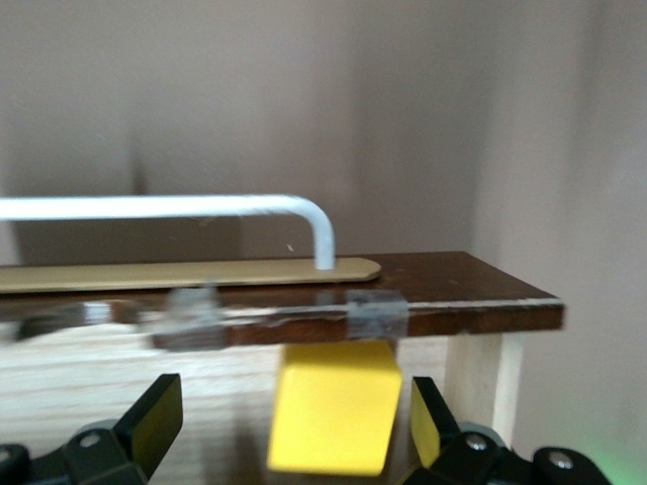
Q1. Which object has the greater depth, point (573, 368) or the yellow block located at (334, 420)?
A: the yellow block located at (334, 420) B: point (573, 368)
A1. B

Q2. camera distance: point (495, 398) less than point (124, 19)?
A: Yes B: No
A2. A

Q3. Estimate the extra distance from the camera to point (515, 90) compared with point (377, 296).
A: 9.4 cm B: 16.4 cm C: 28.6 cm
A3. B

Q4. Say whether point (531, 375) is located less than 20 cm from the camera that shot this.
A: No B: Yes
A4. A

